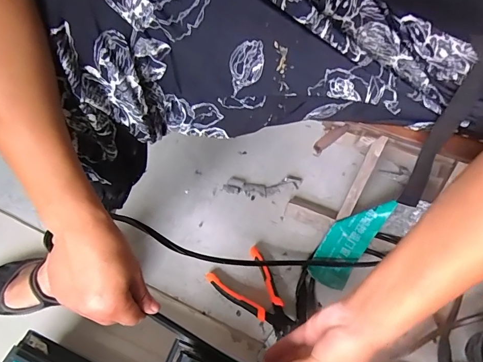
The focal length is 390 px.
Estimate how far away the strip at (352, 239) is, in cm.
64.2
